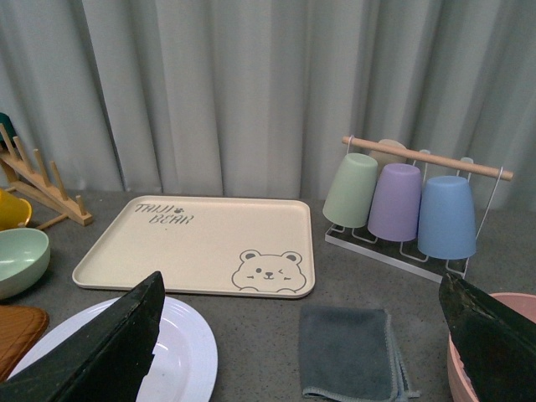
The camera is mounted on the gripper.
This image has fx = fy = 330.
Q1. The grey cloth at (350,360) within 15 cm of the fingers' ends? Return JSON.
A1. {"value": false}

